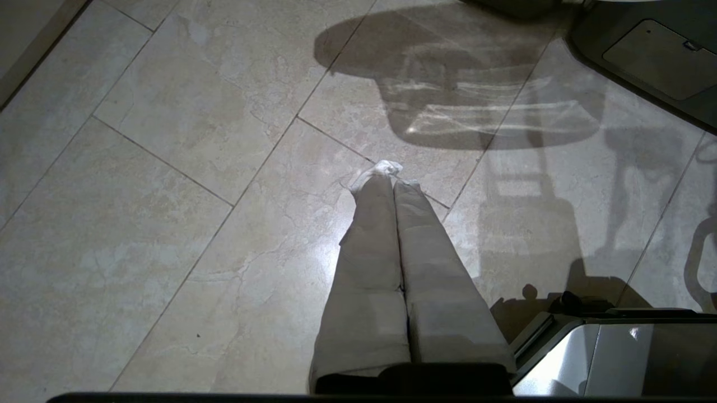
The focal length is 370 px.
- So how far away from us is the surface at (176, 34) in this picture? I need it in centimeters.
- about 70cm
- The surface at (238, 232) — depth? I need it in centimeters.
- about 65cm
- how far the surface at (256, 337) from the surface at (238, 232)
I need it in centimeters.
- about 19cm
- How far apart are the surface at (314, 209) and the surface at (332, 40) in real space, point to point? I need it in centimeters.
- about 34cm
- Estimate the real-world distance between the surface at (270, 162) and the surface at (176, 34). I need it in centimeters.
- about 32cm
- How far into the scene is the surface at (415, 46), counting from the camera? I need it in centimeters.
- about 71cm
